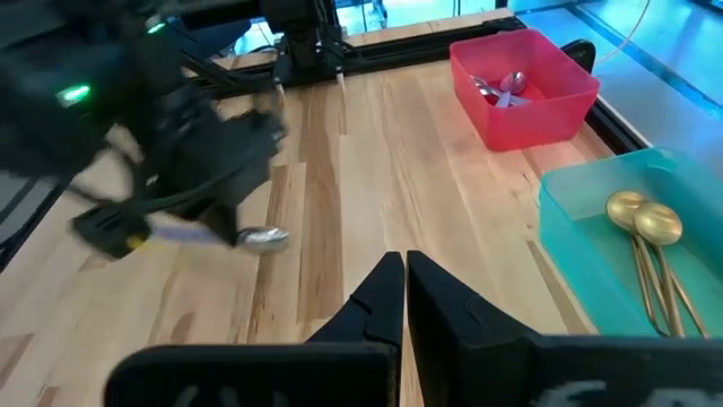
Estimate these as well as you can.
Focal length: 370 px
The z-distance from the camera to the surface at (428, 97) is 21.9in.
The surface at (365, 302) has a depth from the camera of 2.8in.
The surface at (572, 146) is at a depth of 17.1in.
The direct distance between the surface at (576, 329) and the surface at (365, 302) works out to 11.1in.
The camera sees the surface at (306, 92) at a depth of 24.7in.
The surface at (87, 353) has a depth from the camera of 13.2in.
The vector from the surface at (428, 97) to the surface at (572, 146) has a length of 8.5in.
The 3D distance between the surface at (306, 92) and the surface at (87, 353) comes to 18.4in.
